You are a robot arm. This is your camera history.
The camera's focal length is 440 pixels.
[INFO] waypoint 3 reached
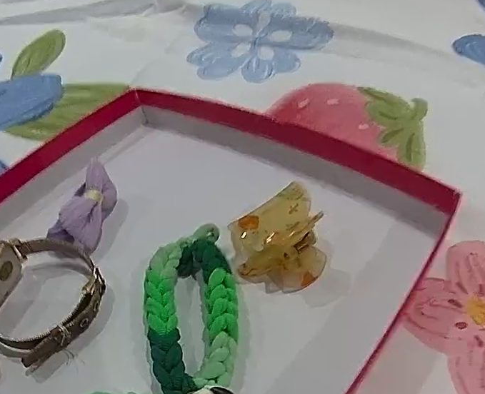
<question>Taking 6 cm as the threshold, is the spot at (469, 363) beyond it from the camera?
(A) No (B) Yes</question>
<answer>B</answer>
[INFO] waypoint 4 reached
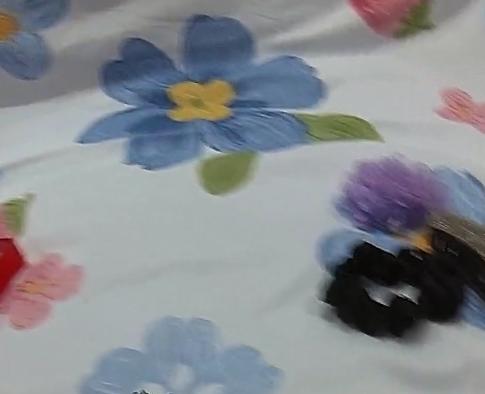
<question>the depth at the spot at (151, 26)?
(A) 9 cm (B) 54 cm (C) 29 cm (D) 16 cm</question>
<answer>B</answer>
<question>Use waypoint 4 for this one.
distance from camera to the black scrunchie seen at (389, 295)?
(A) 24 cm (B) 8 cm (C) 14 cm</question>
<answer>A</answer>
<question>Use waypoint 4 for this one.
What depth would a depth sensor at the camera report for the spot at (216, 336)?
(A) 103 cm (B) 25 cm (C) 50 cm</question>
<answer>B</answer>
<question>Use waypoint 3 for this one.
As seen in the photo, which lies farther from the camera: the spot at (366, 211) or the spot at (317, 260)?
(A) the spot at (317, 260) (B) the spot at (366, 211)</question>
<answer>B</answer>
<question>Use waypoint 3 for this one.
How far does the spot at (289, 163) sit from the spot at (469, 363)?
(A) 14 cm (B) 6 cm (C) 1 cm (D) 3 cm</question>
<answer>A</answer>
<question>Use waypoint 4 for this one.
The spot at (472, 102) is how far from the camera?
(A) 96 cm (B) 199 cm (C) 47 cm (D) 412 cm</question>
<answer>C</answer>
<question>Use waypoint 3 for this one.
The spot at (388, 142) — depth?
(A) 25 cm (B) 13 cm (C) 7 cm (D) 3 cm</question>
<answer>A</answer>
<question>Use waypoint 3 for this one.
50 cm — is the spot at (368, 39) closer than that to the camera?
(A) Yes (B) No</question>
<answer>A</answer>
